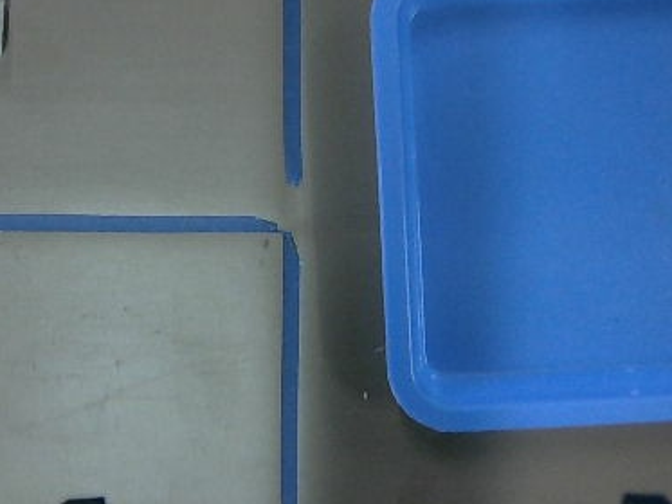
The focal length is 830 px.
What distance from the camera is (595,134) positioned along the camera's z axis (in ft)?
1.596

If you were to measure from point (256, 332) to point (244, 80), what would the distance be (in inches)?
6.09

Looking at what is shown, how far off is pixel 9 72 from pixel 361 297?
251 mm

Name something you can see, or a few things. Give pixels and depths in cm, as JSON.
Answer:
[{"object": "tray", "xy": [393, 220], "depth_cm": 46.0}]

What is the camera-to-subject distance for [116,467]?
1.764ft

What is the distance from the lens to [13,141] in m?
0.495

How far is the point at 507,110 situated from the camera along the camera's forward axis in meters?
0.485

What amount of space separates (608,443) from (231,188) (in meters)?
0.281

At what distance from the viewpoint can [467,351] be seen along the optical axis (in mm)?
515

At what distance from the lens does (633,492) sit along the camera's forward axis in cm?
53.7

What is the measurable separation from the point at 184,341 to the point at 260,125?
5.62 inches

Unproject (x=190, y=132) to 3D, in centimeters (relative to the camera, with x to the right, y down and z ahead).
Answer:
(-8.7, -7.2, 49.2)

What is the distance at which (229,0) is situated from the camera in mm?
476

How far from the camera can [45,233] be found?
50.6cm

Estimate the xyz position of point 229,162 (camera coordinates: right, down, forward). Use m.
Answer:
(-0.064, -0.054, 0.496)

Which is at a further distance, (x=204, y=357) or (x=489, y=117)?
(x=204, y=357)

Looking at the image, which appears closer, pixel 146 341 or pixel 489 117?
pixel 489 117
